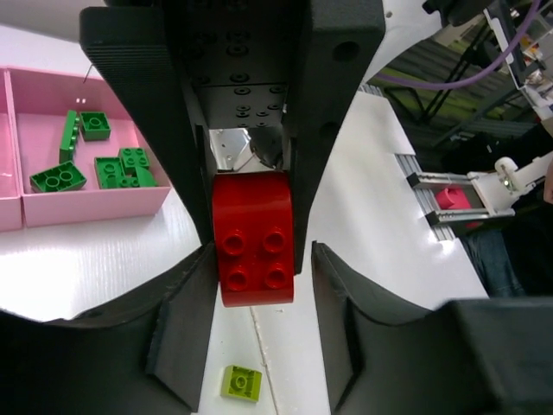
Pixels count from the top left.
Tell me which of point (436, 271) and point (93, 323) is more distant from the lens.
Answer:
Probably point (436, 271).
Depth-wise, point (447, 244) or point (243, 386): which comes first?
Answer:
Point (243, 386) is the nearer one.
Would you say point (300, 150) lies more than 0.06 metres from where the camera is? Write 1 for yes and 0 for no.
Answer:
1
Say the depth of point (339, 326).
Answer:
Maybe 0.082 metres.
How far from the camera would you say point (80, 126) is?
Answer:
Point (80, 126) sits about 0.450 metres away.
